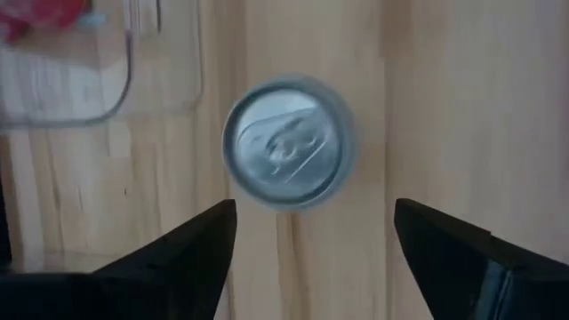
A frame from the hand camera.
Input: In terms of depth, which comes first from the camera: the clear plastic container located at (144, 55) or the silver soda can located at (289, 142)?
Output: The silver soda can sits closer.
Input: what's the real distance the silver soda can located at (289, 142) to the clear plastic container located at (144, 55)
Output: Roughly 20.9cm.
